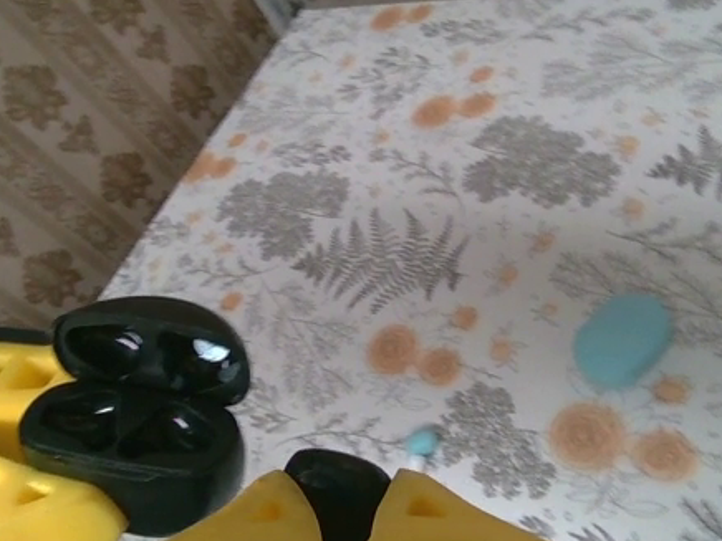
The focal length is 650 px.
**Question:** Which is the more distant of the black earbud at (338,487) and the teal oval disc at (623,338)?
**Answer:** the teal oval disc

**Question:** The point at (684,146) is how far from the camera?
**Answer:** about 0.458 meters

**Question:** For the teal earbud at (421,442) and the point at (111,232), which is farther from the camera?
**Answer:** the point at (111,232)

